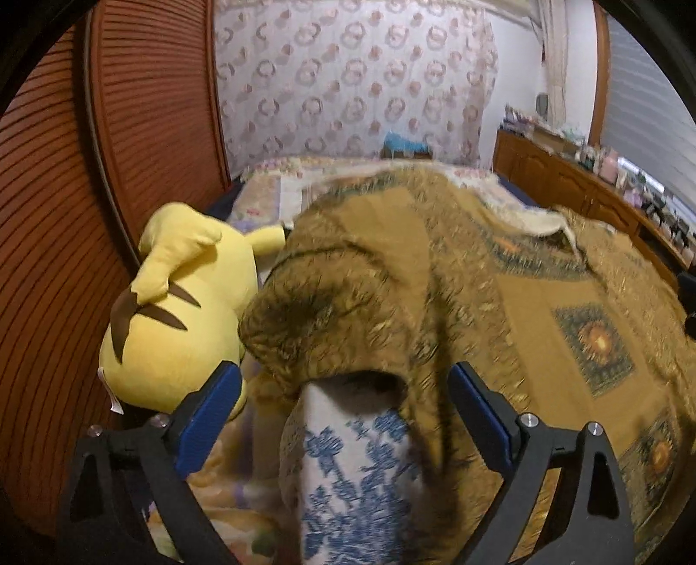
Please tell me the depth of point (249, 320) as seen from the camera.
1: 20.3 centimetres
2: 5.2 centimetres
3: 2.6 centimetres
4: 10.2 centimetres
1
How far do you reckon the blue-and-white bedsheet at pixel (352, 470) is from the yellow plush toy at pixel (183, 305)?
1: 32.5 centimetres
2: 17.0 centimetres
1
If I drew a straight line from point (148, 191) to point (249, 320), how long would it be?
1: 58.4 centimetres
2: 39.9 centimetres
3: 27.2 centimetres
1
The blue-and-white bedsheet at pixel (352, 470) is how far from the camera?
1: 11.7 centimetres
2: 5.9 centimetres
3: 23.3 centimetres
1
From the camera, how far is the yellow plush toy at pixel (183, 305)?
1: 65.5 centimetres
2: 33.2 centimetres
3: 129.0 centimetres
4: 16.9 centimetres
2
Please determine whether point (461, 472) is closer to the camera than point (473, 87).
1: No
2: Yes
2
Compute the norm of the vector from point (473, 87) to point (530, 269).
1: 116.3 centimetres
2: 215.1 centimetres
2
